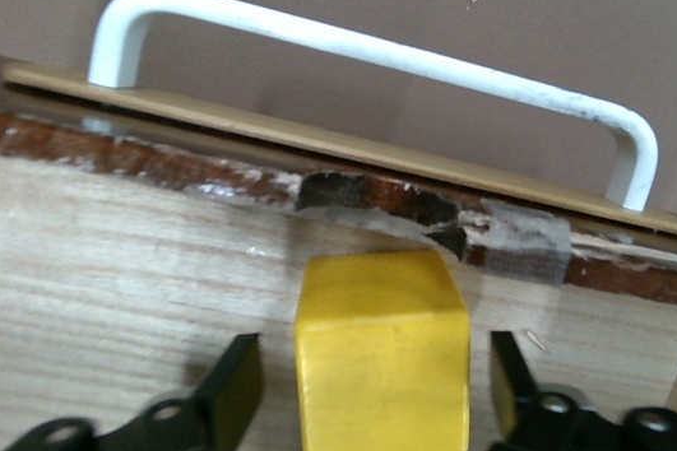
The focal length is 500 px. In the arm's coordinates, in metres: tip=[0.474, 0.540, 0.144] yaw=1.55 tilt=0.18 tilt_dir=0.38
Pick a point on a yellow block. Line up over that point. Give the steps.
Yellow block: at (383, 358)
Where the gripper would land: (376, 349)
Gap right in the image ≈ 0.002 m
Gap up in the image ≈ 0.016 m
Image right, in the arm's axes = (cos(yaw), sin(yaw)) = (cos(1.55), sin(1.55)) = (0.021, 1.000)
Image up, in the arm's axes = (-sin(yaw), cos(yaw)) = (-1.000, 0.021)
Move = gap right × image right + gap up × image up = 0.002 × (0.021, 1.000) + 0.016 × (-1.000, 0.021) = (-0.016, 0.002) m
Goal = tip + move = (0.474, 0.540) + (-0.016, 0.002) = (0.458, 0.542) m
Distance to move = √((-0.016)² + 0.002²) = 0.016 m
Lined up to begin with (within 0.02 m)? 0.016 < 0.02, so yes
